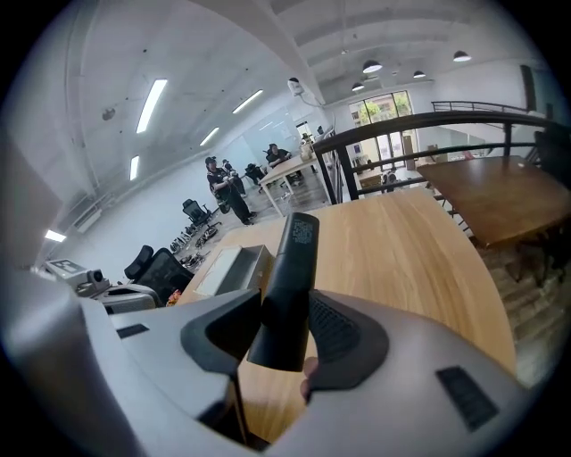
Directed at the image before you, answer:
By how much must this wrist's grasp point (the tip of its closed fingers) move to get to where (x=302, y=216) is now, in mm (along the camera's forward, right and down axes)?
(24, 22, -61)

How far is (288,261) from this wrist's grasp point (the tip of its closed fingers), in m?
0.024

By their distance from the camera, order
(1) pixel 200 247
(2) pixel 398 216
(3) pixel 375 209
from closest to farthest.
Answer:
(2) pixel 398 216 → (3) pixel 375 209 → (1) pixel 200 247

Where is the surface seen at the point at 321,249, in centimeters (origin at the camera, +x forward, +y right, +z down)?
(44.5, 11.9, 8.4)

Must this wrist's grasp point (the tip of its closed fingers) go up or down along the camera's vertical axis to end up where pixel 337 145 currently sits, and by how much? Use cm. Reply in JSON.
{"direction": "up", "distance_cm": 52.1}

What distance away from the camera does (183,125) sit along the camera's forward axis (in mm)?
3257

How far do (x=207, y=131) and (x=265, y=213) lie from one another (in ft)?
16.265

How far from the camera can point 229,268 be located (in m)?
0.479

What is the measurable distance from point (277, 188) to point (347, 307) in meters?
4.131

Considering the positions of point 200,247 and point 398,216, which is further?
point 200,247

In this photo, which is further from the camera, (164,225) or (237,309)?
(164,225)

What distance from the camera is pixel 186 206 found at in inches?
131.73

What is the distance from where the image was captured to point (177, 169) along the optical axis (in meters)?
4.056

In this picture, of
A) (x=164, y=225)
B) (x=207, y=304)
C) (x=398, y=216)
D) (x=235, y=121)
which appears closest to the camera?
(x=207, y=304)

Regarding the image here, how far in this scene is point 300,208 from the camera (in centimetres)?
240.6

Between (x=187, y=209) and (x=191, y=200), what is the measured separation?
1.057 ft

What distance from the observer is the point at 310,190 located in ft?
9.395

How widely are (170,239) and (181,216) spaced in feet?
3.037

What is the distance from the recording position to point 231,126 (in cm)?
447.0

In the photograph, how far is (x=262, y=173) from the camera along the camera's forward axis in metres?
4.213

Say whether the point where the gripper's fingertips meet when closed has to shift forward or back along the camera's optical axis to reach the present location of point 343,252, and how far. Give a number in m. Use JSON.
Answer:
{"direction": "forward", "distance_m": 0.288}

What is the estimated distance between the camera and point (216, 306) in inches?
2.61

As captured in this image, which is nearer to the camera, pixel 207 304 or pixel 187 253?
pixel 207 304

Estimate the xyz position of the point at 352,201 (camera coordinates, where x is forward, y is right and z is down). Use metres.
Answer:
(0.572, 0.301, -0.107)

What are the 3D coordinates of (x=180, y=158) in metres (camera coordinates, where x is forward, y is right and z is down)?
(4.101, -4.097, -2.565)

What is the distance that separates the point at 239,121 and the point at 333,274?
6.119 meters

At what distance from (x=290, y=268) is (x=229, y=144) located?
6.332 m
